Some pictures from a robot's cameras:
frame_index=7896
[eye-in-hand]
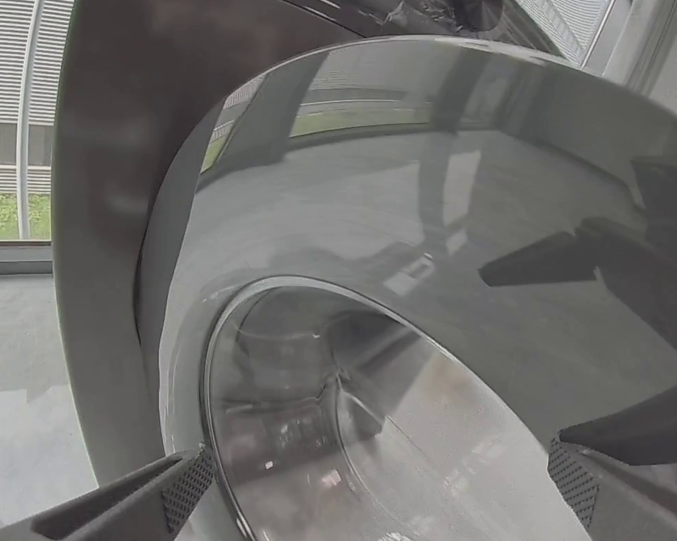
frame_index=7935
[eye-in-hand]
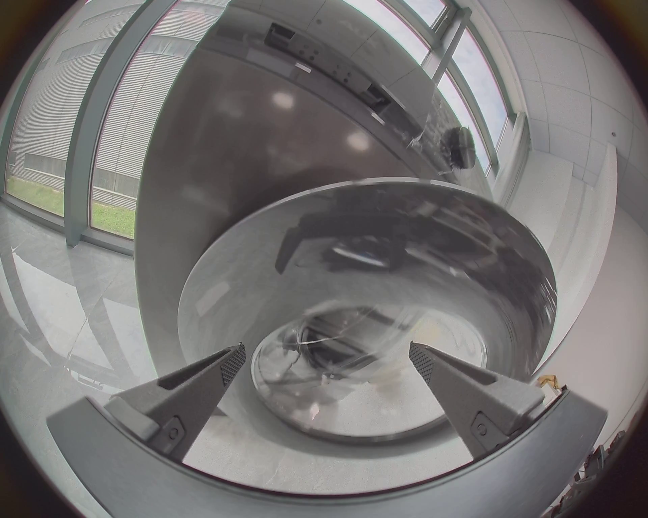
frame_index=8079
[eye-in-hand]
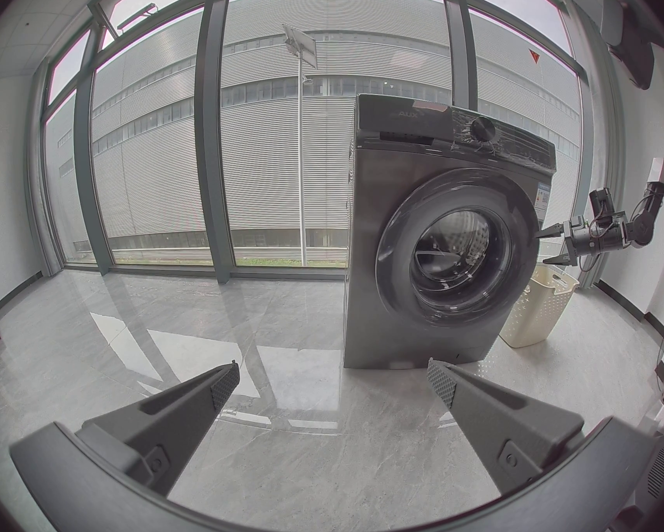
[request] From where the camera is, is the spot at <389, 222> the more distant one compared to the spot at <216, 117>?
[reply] no
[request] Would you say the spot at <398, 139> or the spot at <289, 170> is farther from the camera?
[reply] the spot at <289, 170>
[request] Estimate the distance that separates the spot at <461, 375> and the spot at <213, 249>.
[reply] roughly 134.6cm
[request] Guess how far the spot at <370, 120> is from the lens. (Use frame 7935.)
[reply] roughly 12.9cm
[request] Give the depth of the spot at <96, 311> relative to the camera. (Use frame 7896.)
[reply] roughly 27.8cm
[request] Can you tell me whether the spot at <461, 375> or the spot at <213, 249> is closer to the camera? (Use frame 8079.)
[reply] the spot at <461, 375>
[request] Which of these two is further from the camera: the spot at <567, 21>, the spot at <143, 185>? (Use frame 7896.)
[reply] the spot at <567, 21>
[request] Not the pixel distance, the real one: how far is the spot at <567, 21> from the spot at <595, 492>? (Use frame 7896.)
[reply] roughly 207.2cm
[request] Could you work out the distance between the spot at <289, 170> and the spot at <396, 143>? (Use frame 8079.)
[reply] roughly 87.6cm
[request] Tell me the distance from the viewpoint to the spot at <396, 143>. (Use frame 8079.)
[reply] roughly 37.4cm
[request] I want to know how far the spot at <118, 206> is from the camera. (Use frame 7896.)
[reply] roughly 24.4cm
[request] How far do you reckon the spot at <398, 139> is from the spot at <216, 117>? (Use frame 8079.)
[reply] roughly 116.0cm
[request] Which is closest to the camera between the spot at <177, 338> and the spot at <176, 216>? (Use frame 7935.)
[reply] the spot at <176, 216>
